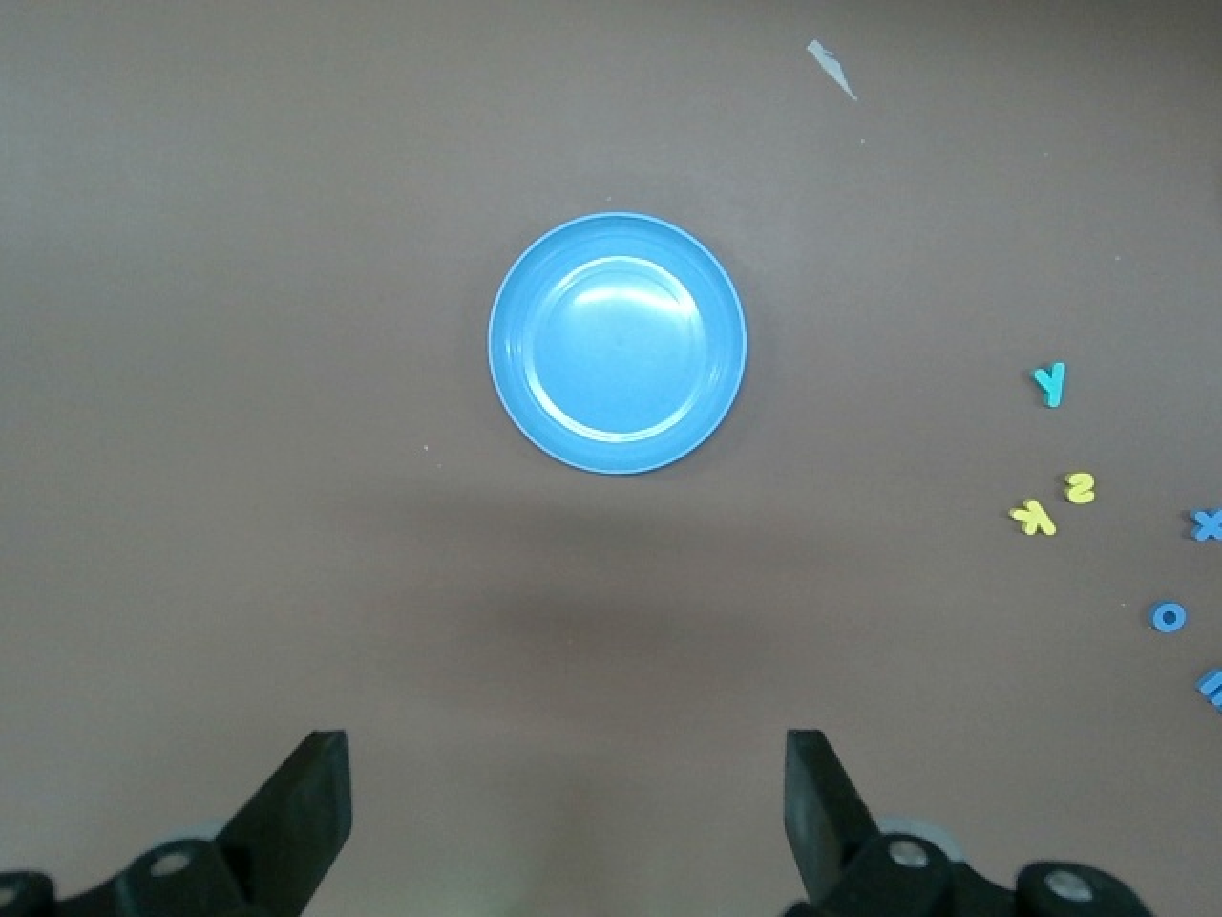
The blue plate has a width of 196 mm.
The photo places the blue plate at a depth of 575 mm.
